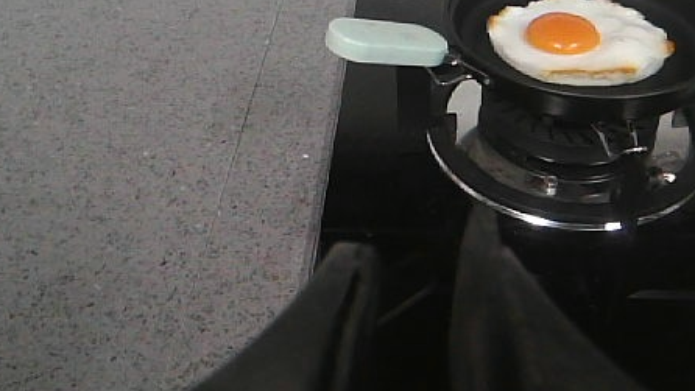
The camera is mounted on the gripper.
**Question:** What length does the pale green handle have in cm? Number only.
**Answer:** 6

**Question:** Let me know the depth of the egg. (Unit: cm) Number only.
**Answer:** 44

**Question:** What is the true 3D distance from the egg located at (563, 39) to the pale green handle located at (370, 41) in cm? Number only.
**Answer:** 13

